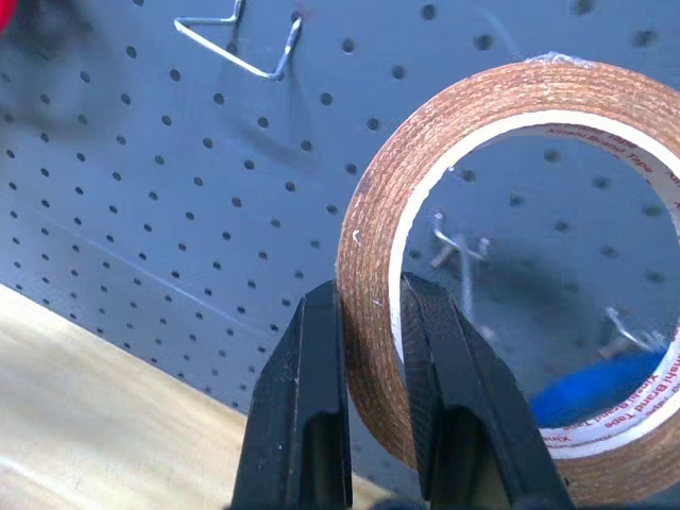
the spot at pixel (475, 422) distance to camera = 6.1 cm
proximity winner the spot at pixel (606, 113) vs the spot at pixel (593, 34) = The spot at pixel (606, 113)
range to the spot at pixel (184, 458) = 32.0 cm
